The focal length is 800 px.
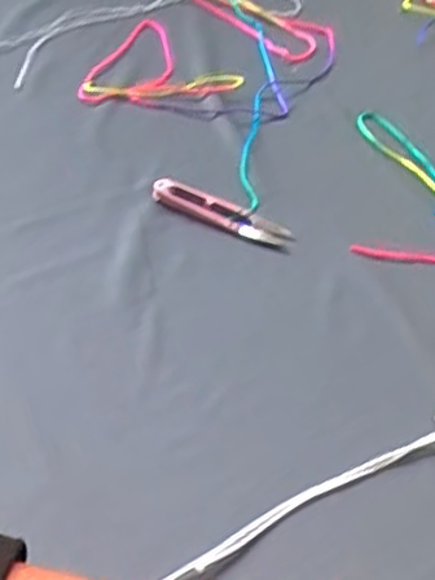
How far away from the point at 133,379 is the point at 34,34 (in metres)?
0.391

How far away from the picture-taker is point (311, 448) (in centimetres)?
43.7

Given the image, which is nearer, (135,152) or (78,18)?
(135,152)

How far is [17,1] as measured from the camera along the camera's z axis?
73.9 centimetres

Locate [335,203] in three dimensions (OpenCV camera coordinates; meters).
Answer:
(0.086, -0.062, 0.585)

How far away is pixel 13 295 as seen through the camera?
49.6cm

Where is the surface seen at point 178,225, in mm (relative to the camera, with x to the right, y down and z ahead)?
(-28, -44, 556)

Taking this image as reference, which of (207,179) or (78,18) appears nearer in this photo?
(207,179)

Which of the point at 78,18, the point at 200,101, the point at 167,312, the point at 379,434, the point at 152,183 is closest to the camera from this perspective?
the point at 379,434

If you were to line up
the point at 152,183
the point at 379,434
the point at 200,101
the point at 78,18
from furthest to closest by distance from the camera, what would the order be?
the point at 78,18
the point at 200,101
the point at 152,183
the point at 379,434

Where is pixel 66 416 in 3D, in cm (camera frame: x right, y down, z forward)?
(-8.4, 7.0, 43.9)

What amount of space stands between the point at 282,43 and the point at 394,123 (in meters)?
0.138

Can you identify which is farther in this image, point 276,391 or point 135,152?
point 135,152

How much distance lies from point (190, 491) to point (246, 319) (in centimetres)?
12.0

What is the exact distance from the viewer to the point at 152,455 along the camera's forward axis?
0.429m

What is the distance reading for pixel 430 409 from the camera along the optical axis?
1.508 ft

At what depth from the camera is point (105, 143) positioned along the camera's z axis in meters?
0.605

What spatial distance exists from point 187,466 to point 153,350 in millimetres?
81

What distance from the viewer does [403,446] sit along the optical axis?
0.445 m

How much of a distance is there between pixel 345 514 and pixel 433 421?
0.082 metres

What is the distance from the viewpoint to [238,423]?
445mm

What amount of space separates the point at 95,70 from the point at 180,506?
40.3 centimetres

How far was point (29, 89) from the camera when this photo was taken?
2.117 feet
